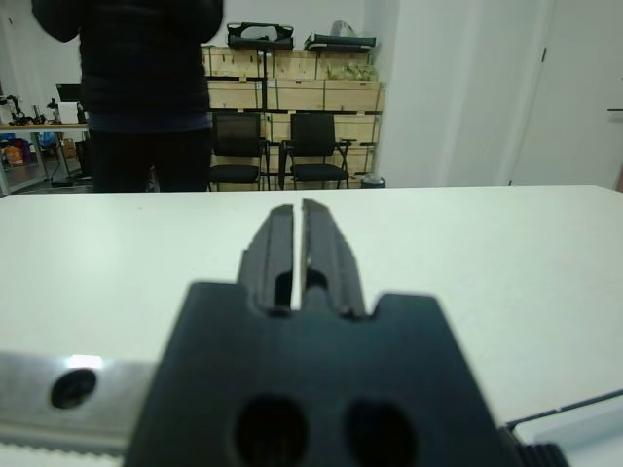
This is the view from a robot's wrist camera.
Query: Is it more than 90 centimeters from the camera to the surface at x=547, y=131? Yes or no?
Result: Yes
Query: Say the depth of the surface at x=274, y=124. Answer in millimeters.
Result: 2411 millimeters from the camera.
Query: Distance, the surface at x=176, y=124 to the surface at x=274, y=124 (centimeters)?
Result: ~170.0 centimeters
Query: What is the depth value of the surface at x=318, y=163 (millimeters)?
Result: That's 2498 millimeters.
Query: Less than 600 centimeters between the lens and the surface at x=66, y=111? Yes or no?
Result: Yes
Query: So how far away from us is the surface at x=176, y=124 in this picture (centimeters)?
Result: Depth: 83.4 centimeters.
